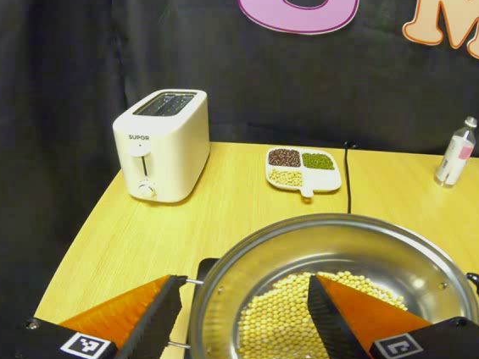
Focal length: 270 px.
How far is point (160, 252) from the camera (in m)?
0.357
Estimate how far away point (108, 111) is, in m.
0.576
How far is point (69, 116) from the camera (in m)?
0.437
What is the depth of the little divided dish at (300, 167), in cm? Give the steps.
Actual size ≈ 15.2 cm
Edge pixels: (265, 170), (339, 175)
Size in pixels = √((339 − 265)² + (175 − 170)²) = 74 px
Distance = focal length × actual size ÷ size in pixels = 270 × 15.2 ÷ 74 = 55.5 cm
